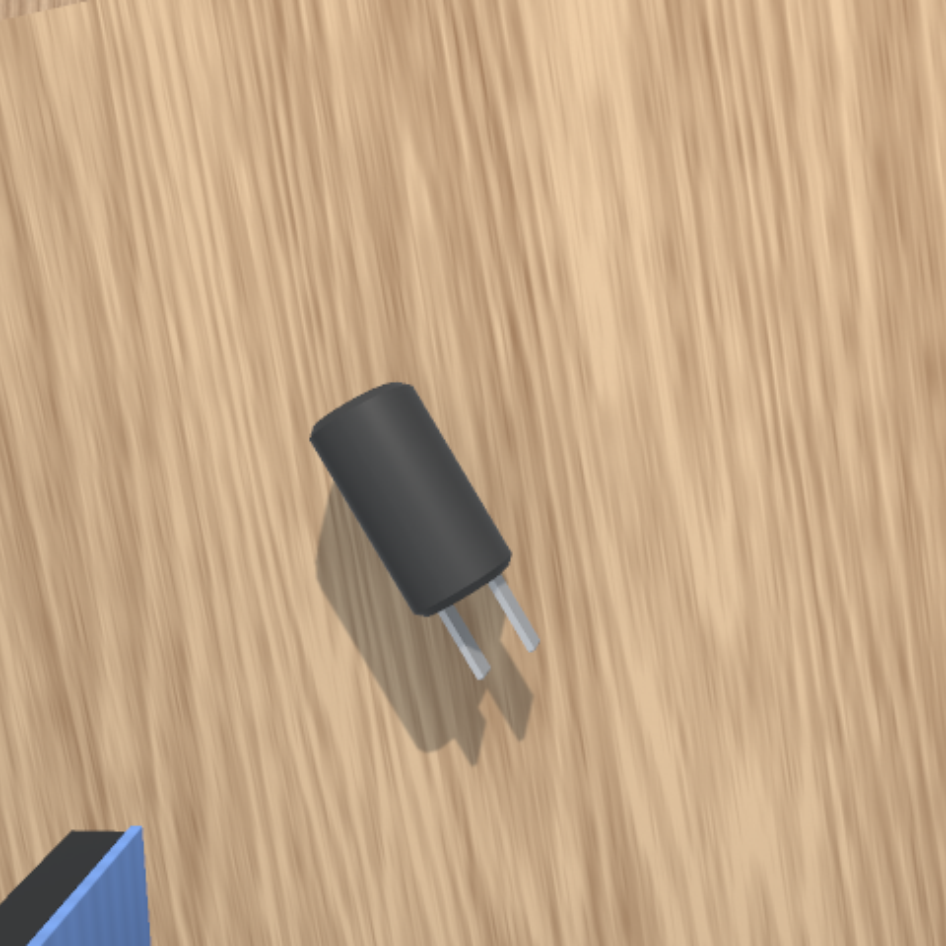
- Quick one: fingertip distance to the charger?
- Around 4.4 in, I'd say.
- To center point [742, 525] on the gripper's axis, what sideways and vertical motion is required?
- Shift 1.2 in to the right and 0.5 in up.
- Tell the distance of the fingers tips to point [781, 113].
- Distance is 6.4 in.
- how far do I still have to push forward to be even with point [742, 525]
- About 4.8 in.
